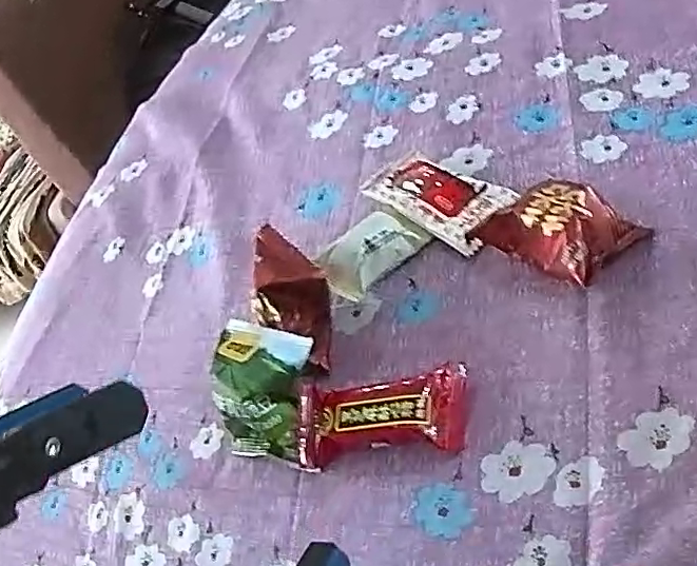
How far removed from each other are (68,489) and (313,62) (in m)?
0.330

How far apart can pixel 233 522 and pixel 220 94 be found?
0.352 meters

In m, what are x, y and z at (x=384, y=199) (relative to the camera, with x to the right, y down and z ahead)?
(0.016, -0.040, 0.311)

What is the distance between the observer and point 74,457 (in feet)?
0.617

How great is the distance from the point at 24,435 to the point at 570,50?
1.048 ft

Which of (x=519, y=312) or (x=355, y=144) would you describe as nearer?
(x=519, y=312)

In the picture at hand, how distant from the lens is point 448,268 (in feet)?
0.934

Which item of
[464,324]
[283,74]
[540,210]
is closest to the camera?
[540,210]

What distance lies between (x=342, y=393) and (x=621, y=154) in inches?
6.42

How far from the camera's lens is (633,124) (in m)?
0.281

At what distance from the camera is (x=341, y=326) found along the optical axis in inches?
11.71

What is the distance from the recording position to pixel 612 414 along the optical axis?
0.207 m

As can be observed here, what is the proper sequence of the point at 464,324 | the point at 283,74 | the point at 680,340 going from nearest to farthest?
the point at 680,340, the point at 464,324, the point at 283,74

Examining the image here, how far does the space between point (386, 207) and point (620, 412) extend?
0.498ft

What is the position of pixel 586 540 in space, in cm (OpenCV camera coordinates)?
(7.5, 8.3, 18.7)

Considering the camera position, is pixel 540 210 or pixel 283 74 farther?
pixel 283 74

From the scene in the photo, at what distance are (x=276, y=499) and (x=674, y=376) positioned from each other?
167 millimetres

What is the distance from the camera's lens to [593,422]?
209 mm

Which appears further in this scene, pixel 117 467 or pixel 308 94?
pixel 308 94

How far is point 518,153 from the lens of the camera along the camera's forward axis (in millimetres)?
306

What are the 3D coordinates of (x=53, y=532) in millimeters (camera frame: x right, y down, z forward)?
(-178, 131, 327)

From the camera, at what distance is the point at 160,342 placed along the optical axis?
364 millimetres

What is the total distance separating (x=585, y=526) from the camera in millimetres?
190
